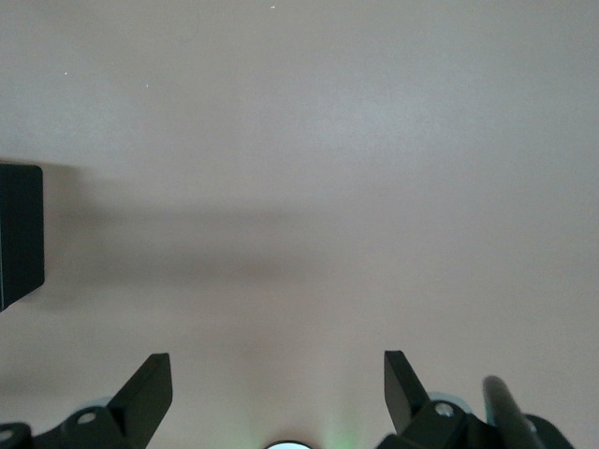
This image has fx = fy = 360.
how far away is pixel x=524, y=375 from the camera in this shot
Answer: Somewhere near 658 mm.
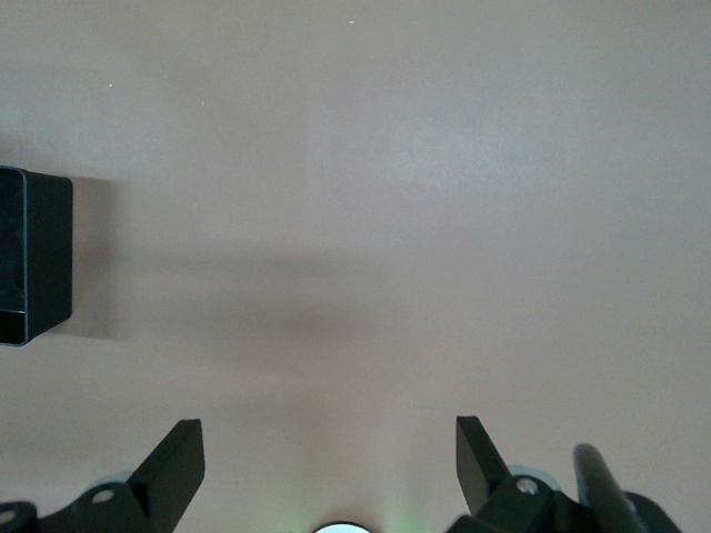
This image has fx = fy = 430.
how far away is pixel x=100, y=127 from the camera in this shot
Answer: Somewhere near 630 mm.
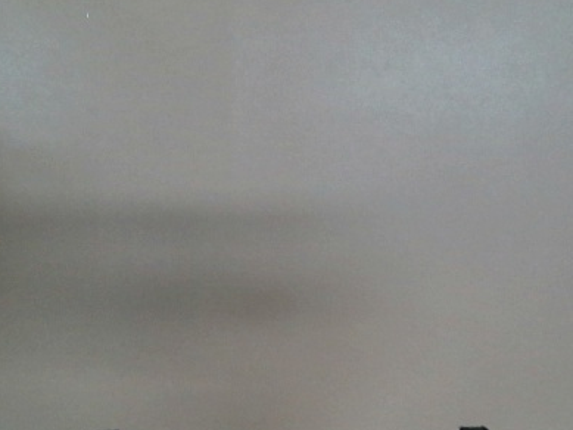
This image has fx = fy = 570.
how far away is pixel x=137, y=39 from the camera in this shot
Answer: Somewhere near 621 mm.
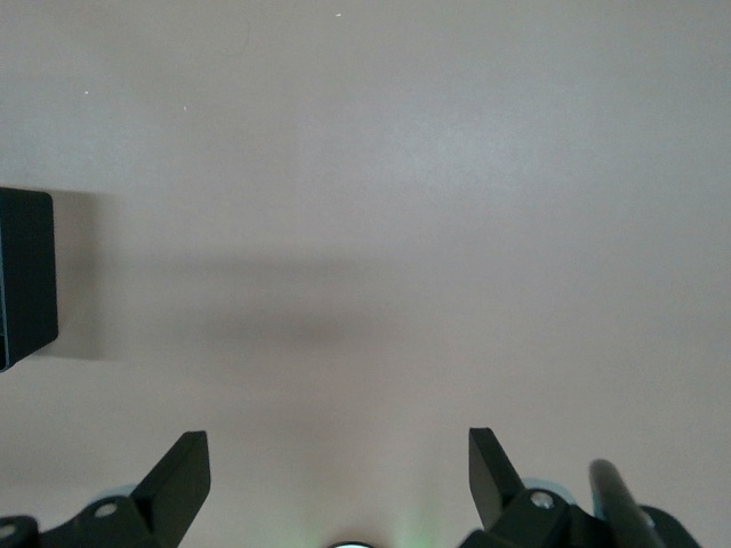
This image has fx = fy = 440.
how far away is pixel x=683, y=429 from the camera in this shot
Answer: Somewhere near 647 mm.
